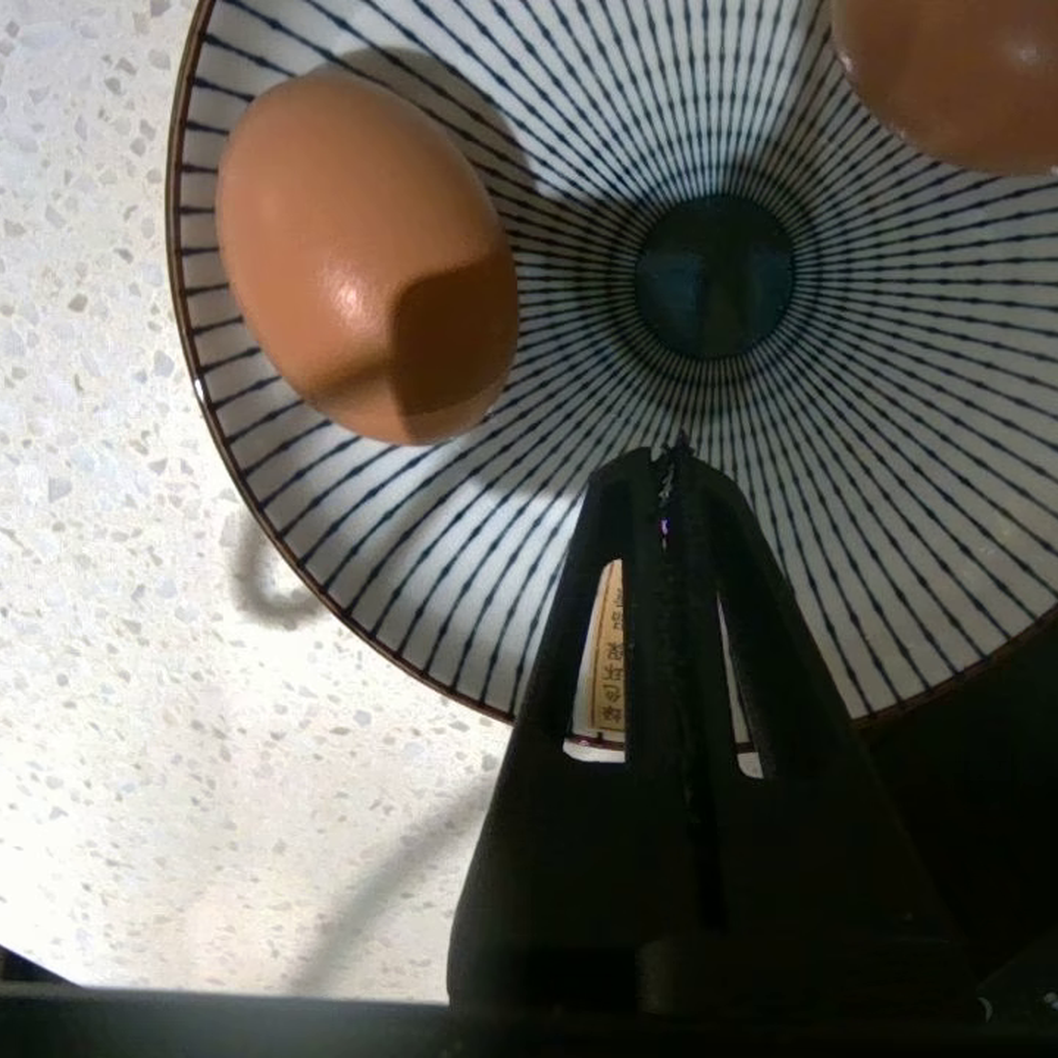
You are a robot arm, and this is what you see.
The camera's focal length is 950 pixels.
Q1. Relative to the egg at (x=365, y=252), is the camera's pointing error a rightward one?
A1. yes

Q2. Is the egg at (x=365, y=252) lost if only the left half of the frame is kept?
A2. no

